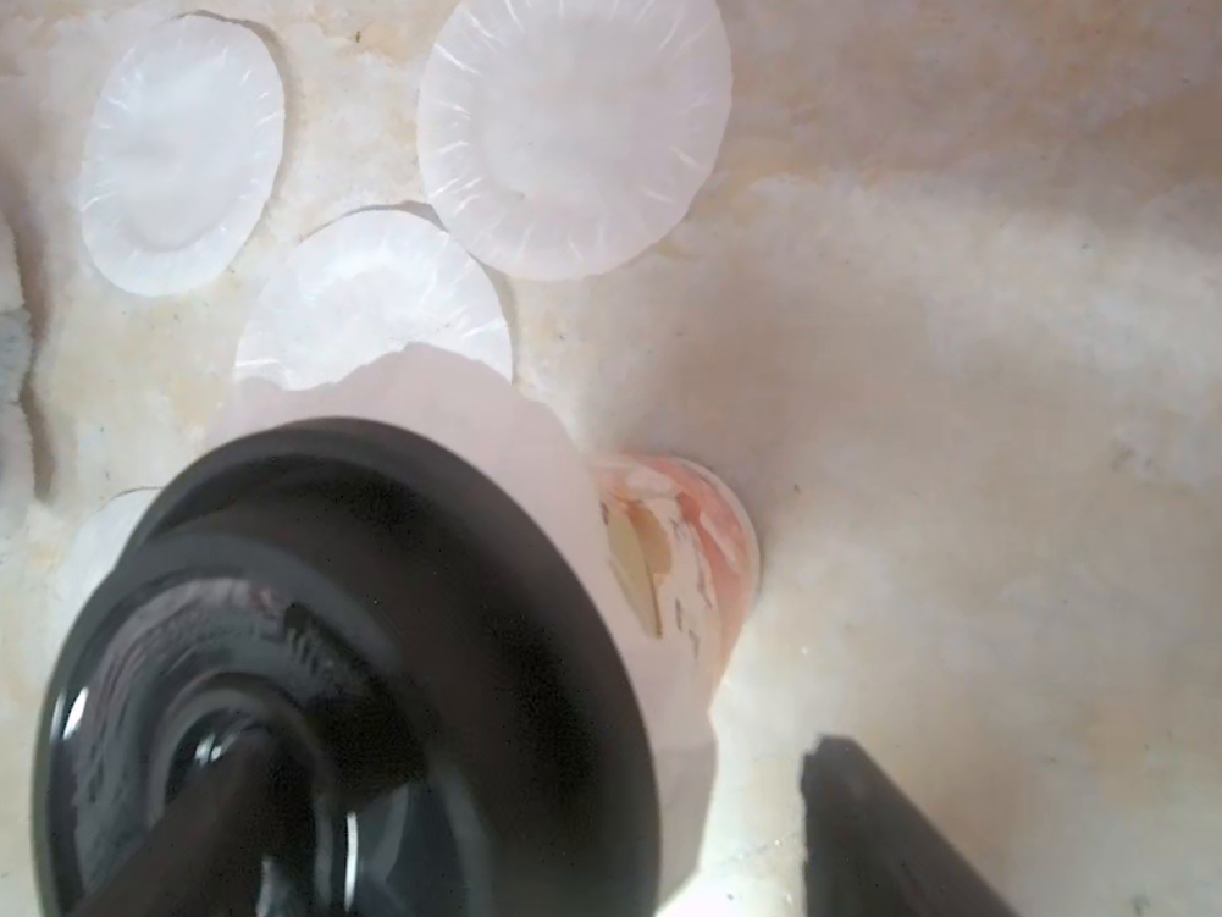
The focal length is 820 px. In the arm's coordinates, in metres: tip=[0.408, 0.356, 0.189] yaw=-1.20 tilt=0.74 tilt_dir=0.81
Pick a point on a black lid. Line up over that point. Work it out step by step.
Black lid: at (352, 708)
Where the gripper would land: (533, 819)
Gap right in the image ~ -0.014 m
Gap up in the image ~ 0.013 m
Image right, in the arm's axes = (cos(yaw), sin(yaw)) = (cos(-1.20), sin(-1.20)) = (0.362, -0.932)
Image up, in the arm's axes = (-sin(yaw), cos(yaw)) = (0.932, 0.362)
Move = gap right * image right + gap up * image up = -0.014 * (0.362, -0.932) + 0.013 * (0.932, 0.362) = (0.007, 0.018) m
New position = tip + move = (0.408, 0.356) + (0.007, 0.018) = (0.415, 0.374) m
Distance to move = sqrt(0.007**2 + 0.018**2) = 0.019 m
Lined up already (within 0.02 m)? 0.019 < 0.02, so yes
